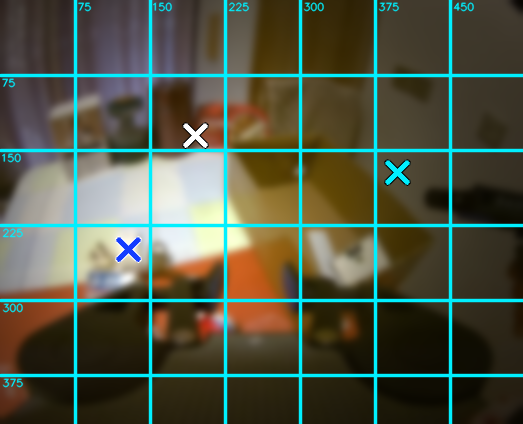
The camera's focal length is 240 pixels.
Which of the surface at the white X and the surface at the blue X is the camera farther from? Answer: surface at the white X
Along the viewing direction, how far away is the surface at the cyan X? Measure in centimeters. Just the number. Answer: 83
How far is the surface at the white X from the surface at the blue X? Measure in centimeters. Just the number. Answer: 39
